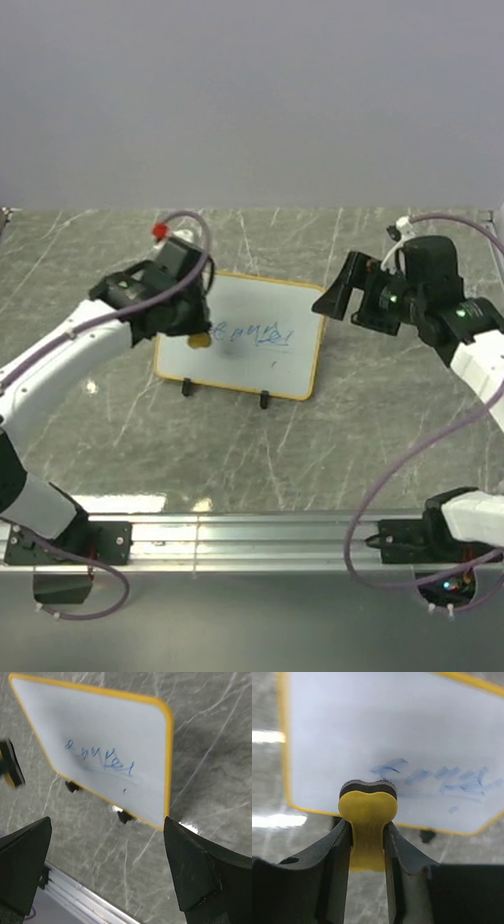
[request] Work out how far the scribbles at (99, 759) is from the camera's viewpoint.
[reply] 30.9 cm from the camera.
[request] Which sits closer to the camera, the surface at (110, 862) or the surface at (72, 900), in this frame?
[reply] Pretty sure it's the surface at (110, 862).
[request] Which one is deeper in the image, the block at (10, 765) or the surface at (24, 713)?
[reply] Looks like the surface at (24, 713).
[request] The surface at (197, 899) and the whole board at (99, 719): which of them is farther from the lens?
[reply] The whole board at (99, 719) is farther.
